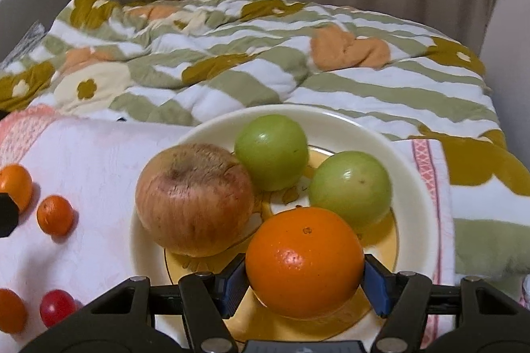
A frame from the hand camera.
Q1. Which of the orange located at (305, 261) or the russet apple would a wiper moving upward from the image's bottom border reach sooner? Return JSON.
A1. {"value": "the orange"}

Q2. Suppose the frame were flipped horizontally; would the orange located at (305, 261) then be leftward of the russet apple? Return JSON.
A2. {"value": "yes"}

Q3. If you slide a sheet of paper up over the printed photo from its bottom edge, which of the russet apple or the orange located at (305, 261) gets hidden first? Return JSON.
A3. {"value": "the orange"}

Q4. Would taping a card over the right half of the image leave the cream plate located at (415, 179) mostly uncovered? Return JSON.
A4. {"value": "no"}

Q5. Suppose a caption reads 'the orange located at (305, 261) appears on the right side of the russet apple'. Is the caption correct? Return JSON.
A5. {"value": "yes"}

Q6. Cropping away the half of the image without the part of the cream plate located at (415, 179), which half would be kept, right or left? Return JSON.
A6. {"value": "right"}

